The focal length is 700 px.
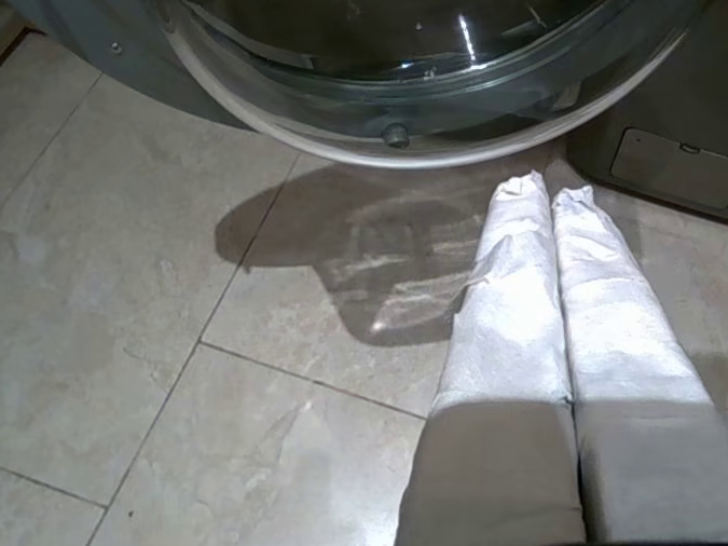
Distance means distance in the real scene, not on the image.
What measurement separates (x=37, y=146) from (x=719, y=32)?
950 millimetres

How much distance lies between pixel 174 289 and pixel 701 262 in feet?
2.343

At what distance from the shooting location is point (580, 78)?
0.452 meters

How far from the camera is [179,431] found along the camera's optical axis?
89.9 cm

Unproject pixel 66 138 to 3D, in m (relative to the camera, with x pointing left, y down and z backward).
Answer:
(0.432, -0.200, -1.106)

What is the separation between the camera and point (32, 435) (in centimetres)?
92.0

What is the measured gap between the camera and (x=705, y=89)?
0.720 metres

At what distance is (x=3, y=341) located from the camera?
38.48 inches

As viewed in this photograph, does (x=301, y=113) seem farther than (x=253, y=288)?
No

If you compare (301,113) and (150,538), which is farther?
(150,538)

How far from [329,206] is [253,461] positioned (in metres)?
0.354

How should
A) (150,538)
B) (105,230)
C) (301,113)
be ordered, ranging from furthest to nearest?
(105,230), (150,538), (301,113)

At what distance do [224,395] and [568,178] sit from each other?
1.792 feet

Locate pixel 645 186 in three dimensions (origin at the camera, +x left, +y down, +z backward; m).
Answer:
(-0.387, -0.119, -0.912)

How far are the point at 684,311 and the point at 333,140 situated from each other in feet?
2.051

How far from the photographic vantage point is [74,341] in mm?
965

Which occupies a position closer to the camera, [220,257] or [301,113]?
[301,113]

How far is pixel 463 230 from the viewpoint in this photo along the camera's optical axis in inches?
37.99

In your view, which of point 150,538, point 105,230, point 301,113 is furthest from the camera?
point 105,230

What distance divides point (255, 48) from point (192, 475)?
0.561 metres

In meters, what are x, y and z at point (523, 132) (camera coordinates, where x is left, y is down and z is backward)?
(-0.110, -0.097, -0.470)

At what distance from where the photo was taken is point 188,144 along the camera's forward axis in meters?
1.079

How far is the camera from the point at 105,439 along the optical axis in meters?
0.905
